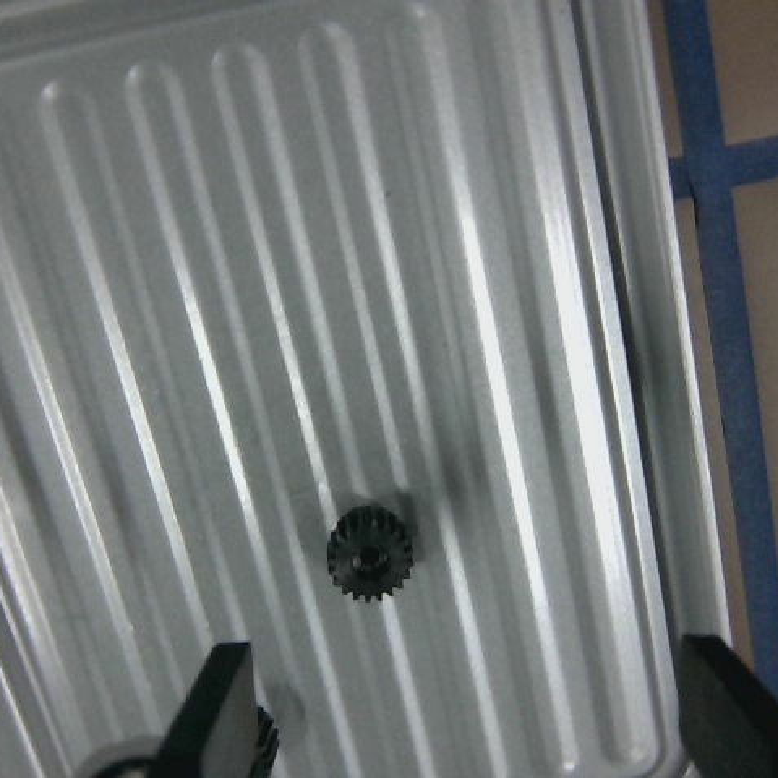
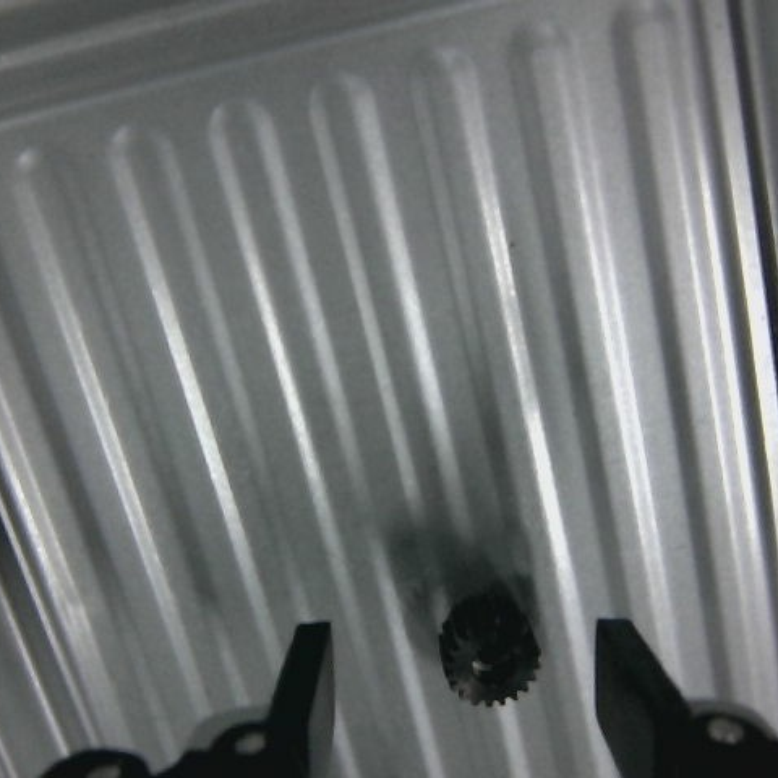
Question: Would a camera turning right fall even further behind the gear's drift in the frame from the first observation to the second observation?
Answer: No

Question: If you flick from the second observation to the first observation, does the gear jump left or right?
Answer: Left

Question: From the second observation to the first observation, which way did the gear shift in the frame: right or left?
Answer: Left

